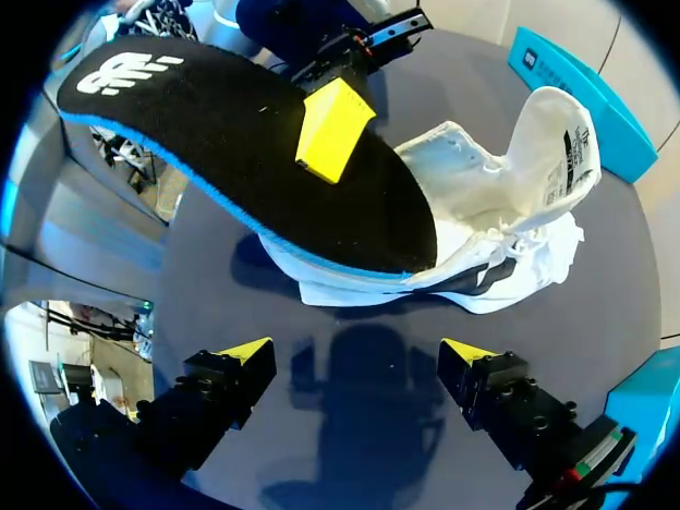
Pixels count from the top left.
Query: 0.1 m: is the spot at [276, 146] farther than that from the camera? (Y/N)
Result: N
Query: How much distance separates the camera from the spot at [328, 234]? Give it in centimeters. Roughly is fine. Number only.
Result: 8
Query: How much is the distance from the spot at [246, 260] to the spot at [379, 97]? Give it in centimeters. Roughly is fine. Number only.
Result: 30
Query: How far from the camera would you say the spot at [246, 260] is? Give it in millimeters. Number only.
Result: 229
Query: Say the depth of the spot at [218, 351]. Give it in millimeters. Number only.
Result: 202
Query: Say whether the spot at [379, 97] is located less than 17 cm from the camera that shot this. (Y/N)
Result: N
